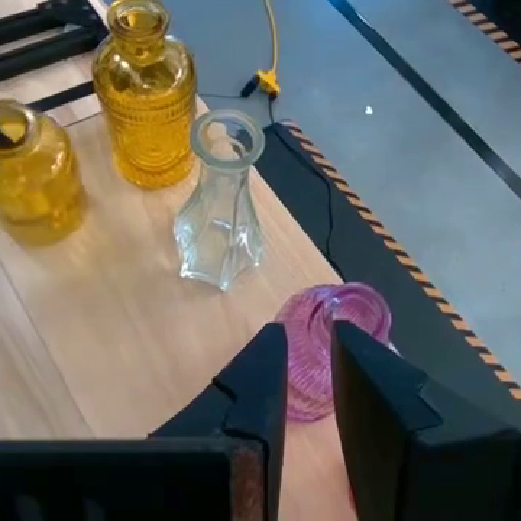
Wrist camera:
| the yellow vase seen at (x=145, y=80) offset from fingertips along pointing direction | 20.0 cm |
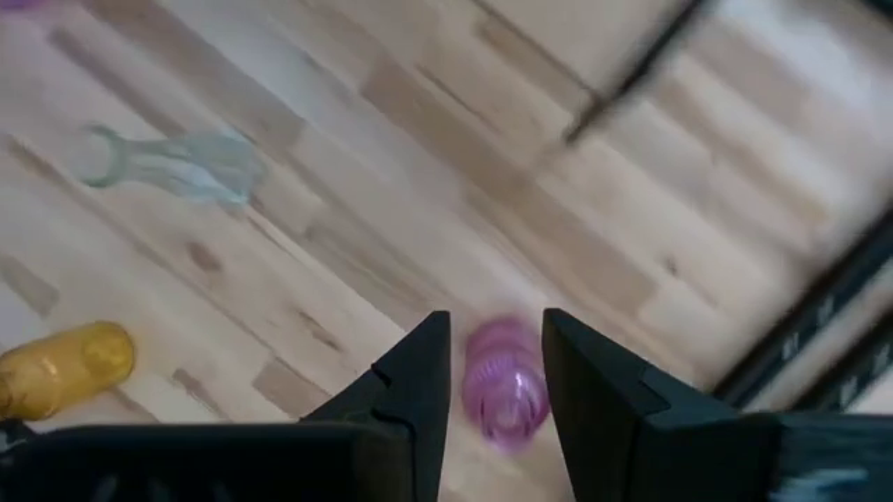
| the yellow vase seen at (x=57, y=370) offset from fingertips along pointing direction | 19.4 cm |
